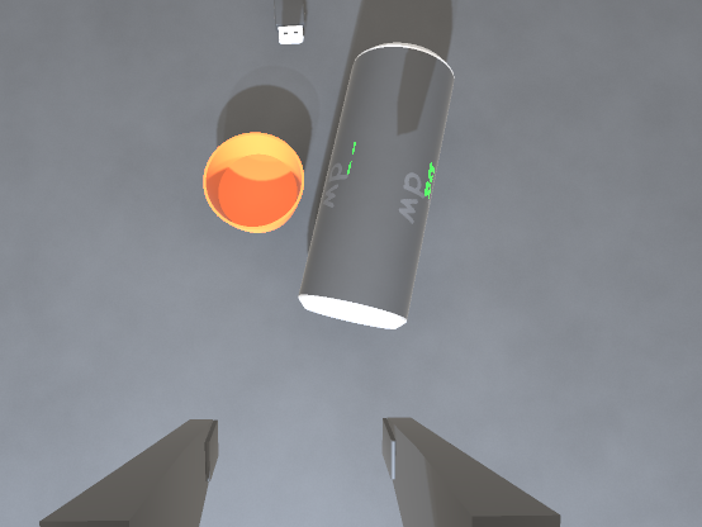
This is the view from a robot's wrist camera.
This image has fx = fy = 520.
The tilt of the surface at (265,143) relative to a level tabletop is 81 deg.
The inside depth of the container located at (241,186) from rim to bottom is 20 millimetres.
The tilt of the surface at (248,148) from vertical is 10 deg.
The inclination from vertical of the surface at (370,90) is 56 deg.
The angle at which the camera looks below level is 80 deg.
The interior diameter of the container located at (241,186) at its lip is 49 millimetres.
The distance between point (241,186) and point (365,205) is 83 millimetres.
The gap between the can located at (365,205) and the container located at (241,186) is 10 millimetres.
